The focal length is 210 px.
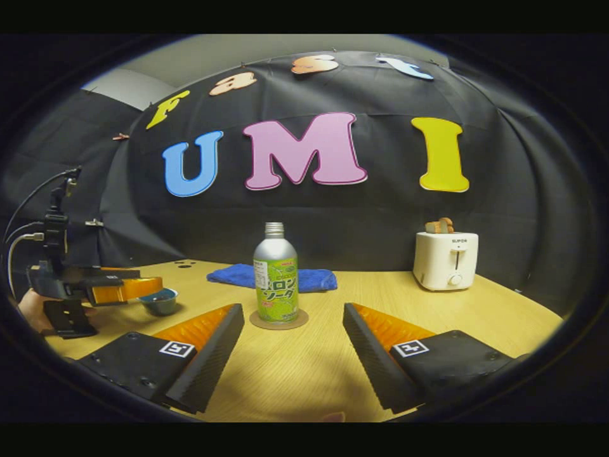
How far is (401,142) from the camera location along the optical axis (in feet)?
1.627

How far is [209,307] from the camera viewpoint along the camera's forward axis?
0.347 metres

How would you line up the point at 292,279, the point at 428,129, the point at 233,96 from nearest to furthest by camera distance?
1. the point at 292,279
2. the point at 428,129
3. the point at 233,96

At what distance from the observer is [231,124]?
57.9 centimetres

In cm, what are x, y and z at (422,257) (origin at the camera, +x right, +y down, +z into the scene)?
(30.2, 8.1, 44.8)

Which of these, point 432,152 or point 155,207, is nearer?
point 432,152

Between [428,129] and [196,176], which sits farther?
[196,176]

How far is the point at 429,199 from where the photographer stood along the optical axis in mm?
511

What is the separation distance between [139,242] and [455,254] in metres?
1.032

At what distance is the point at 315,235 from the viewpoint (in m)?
0.607

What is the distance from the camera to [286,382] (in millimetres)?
159

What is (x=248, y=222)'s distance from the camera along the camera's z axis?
2.094 ft

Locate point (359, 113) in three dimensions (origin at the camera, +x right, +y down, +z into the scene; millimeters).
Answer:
(172, -398, 504)

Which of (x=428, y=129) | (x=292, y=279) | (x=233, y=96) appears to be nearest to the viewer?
(x=292, y=279)

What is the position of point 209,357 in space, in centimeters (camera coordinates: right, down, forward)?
(-4.4, 6.9, 6.8)

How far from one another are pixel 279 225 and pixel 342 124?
43.7cm

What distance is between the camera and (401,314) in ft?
1.018

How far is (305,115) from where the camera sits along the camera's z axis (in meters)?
0.535

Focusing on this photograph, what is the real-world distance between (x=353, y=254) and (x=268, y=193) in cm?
33.7

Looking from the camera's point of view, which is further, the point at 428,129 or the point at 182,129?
the point at 182,129

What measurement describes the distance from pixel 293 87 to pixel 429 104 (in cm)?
46.4

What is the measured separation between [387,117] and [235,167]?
0.518 metres

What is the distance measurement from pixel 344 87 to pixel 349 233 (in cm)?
55.0
